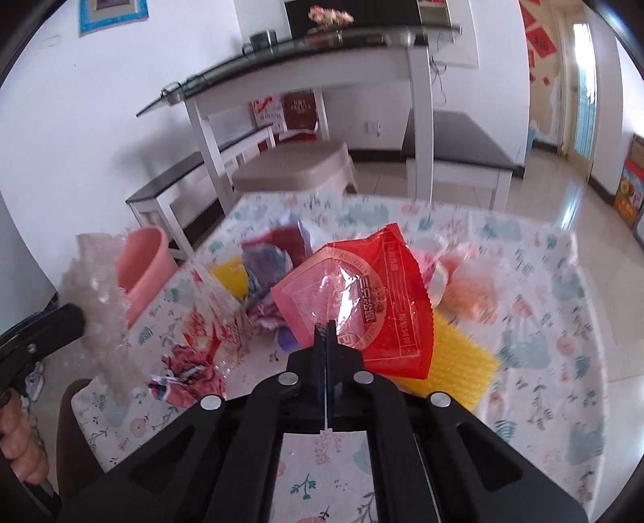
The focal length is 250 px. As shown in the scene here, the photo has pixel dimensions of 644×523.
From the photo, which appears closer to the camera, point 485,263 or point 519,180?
point 485,263

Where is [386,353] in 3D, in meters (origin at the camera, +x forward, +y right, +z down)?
(0.124, 0.034, 0.047)

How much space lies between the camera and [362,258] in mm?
140

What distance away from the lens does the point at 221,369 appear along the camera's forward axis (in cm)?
18.5

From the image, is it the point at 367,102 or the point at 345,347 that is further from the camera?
the point at 367,102

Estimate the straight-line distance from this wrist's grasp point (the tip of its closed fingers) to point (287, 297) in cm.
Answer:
2.8

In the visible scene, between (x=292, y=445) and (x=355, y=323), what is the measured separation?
99 mm

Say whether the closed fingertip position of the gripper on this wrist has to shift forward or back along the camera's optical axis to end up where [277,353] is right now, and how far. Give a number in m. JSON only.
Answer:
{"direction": "forward", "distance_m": 0.064}

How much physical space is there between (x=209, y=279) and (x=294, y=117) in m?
1.652

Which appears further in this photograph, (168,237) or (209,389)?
(168,237)

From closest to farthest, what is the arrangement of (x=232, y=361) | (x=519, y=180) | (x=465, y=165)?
(x=232, y=361)
(x=465, y=165)
(x=519, y=180)

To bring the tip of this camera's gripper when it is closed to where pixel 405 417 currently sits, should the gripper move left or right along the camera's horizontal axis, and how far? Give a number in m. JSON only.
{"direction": "right", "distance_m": 0.022}

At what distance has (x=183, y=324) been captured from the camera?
0.754 ft

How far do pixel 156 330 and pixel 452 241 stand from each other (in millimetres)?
349

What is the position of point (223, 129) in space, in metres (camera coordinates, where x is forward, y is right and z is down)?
(1.360, -0.653, -0.896)

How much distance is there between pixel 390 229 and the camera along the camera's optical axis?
14.5cm

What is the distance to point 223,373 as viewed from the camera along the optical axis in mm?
183

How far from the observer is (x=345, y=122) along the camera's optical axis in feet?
5.089

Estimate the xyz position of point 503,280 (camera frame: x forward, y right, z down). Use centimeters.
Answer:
(15.2, 13.7, 1.1)

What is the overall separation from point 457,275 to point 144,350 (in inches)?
12.38

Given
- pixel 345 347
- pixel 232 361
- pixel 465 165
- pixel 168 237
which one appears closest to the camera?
pixel 345 347

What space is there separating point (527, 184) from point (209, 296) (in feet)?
6.646

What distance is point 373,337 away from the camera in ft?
0.418

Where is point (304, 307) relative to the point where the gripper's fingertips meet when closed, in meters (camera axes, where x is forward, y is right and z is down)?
(0.003, -0.011, -0.014)

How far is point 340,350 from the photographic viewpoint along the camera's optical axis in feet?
0.320

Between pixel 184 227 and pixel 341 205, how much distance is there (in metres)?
1.223

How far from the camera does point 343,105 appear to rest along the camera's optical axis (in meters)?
1.461
